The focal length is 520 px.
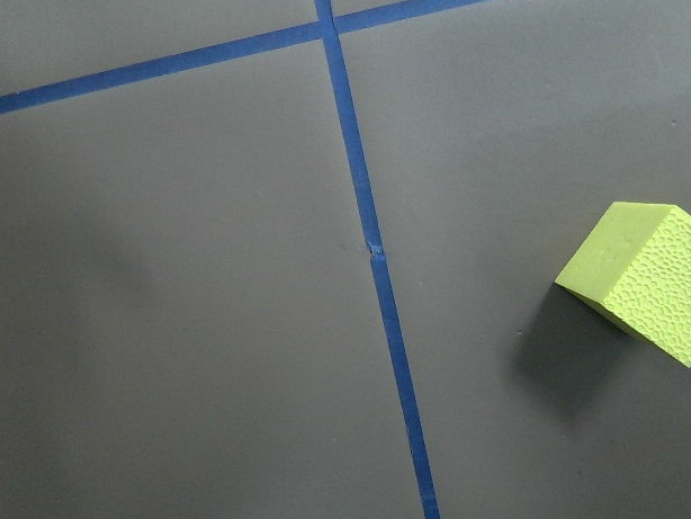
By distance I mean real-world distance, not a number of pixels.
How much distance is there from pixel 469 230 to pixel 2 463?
1.100ft

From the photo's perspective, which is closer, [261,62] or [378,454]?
[261,62]

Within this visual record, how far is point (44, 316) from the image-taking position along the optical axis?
12.92 inches

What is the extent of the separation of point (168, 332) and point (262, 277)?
0.227ft

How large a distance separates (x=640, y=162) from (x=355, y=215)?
173mm

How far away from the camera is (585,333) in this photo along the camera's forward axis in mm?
323

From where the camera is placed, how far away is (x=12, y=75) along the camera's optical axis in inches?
12.29

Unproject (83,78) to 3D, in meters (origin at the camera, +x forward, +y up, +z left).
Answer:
(0.312, 0.107, 0.155)

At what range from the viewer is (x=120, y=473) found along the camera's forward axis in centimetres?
33.9

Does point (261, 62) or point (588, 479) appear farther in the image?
point (588, 479)

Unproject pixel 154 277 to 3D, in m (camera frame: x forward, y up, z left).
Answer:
(0.324, -0.011, 0.118)

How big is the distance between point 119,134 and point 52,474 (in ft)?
0.733

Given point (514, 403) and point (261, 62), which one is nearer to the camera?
point (261, 62)

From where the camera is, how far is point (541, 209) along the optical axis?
1.034 feet

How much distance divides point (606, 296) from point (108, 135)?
292 millimetres

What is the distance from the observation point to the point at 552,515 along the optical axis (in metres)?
0.336

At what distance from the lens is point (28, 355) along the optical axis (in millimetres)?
331

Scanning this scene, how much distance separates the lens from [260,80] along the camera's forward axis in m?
0.310

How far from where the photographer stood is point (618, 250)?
27.7 cm

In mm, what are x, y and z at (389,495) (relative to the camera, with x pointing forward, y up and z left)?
(337, -153, -29)

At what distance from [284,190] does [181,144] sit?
0.067 meters
